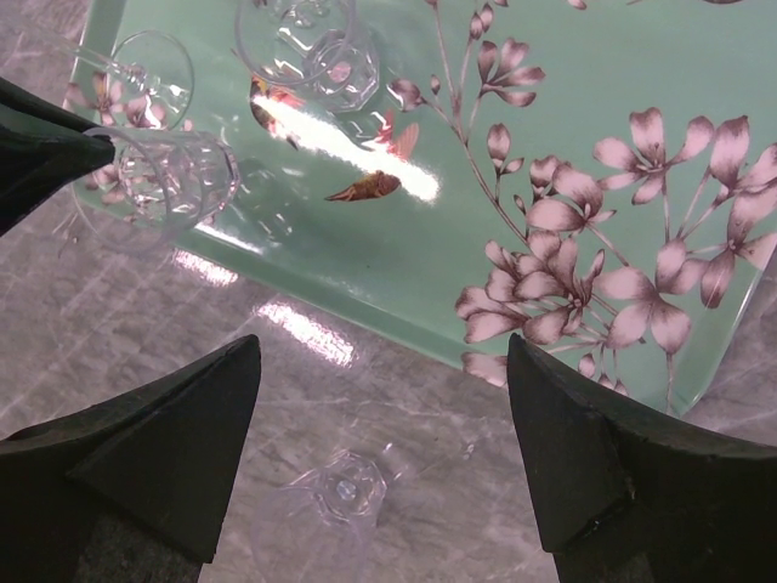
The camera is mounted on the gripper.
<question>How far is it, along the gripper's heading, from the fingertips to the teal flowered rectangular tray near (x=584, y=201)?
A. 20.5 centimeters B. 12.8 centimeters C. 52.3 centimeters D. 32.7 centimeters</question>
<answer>B</answer>
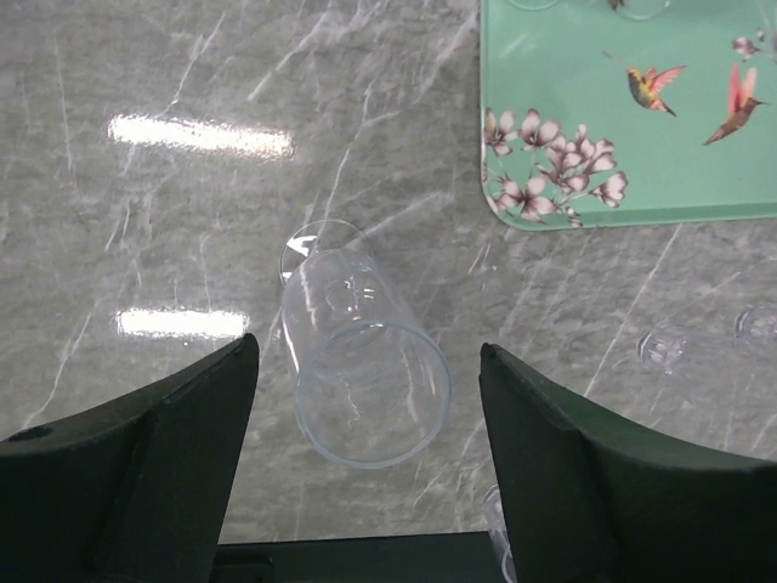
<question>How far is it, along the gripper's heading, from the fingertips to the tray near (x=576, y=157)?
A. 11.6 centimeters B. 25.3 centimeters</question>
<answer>B</answer>
